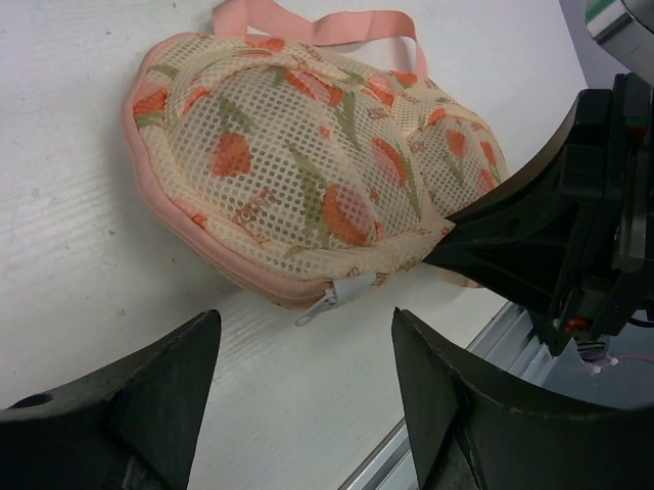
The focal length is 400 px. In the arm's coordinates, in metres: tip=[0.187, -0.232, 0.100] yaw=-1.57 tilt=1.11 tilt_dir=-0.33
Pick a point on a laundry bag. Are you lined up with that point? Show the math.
Laundry bag: pixel (295, 174)
Spot straight below the gripper: (293, 314)
Error right in the picture ≈ -0.003 m
Error up in the picture ≈ 0.056 m
Picture right, in the arm's axes = (cos(yaw), sin(yaw)) = (cos(-1.57), sin(-1.57)) = (0.001, -1.000)
Picture up, in the arm's axes = (-sin(yaw), cos(yaw)) = (1.000, 0.001)
Move = error right * picture right + error up * picture up = -0.003 * (0.001, -1.000) + 0.056 * (1.000, 0.001) = (0.056, 0.003) m
Goal = tip + move = (0.187, -0.232) + (0.056, 0.003) = (0.243, -0.229) m
Distance to move = sqrt(0.056^2 + 0.003^2) = 0.056 m
Lined up (within 0.02 m)? 0.056 >= 0.02, so no
